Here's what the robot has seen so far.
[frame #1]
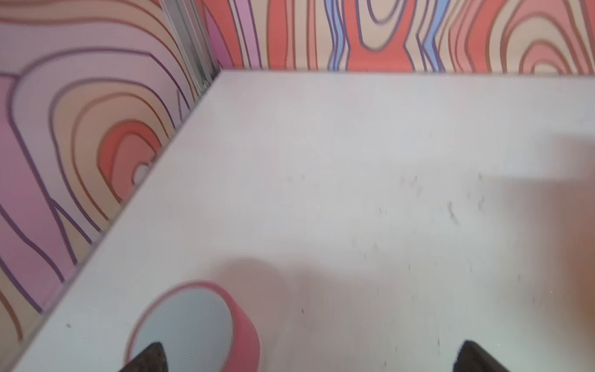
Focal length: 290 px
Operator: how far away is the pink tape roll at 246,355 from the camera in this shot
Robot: 158 mm
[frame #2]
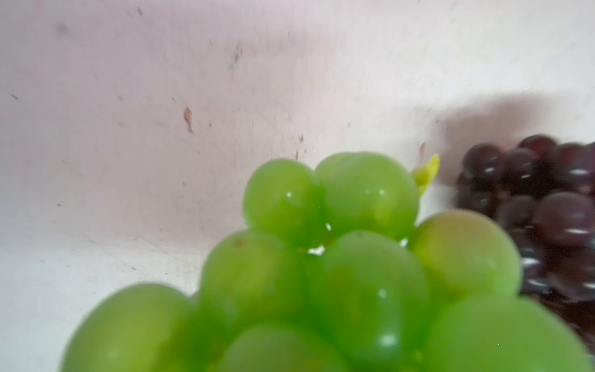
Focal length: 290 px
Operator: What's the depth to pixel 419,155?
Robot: 151 mm
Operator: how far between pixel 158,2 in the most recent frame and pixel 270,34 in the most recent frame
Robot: 51 mm
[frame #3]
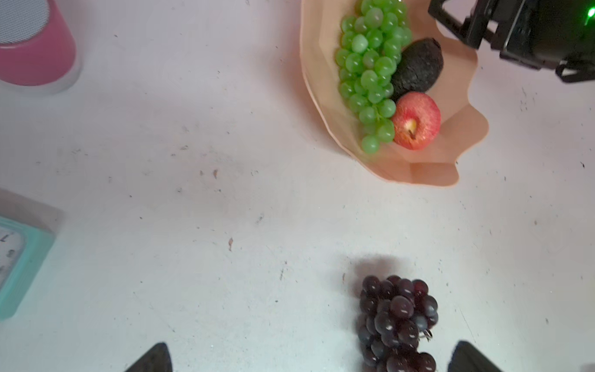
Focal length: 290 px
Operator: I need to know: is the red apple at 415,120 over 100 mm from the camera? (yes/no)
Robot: yes
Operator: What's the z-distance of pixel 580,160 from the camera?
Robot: 536 mm
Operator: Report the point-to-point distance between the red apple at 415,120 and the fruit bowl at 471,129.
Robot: 85 mm
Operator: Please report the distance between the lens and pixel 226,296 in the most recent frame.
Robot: 258 mm
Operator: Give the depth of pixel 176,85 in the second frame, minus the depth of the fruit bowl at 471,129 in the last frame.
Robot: -208 mm
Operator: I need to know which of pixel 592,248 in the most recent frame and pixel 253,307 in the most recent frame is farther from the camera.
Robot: pixel 592,248 in the most recent frame
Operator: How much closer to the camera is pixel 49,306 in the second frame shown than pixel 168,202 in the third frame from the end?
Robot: 141 mm
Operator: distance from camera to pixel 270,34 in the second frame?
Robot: 140 mm
